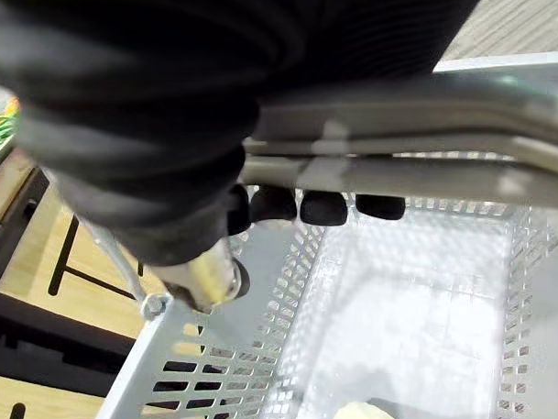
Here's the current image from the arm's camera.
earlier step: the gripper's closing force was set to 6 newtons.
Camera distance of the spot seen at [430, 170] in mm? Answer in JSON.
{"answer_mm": 72}
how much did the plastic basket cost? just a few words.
can't tell from the photo
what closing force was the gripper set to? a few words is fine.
6 newtons
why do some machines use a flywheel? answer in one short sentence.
a flywheel stores spinning energy and helps keep the machine's speed steady.
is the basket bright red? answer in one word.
no
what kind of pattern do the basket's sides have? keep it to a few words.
a grid of small holes
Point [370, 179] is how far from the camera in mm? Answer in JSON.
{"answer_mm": 78}
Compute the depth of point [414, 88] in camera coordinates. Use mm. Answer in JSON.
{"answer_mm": 62}
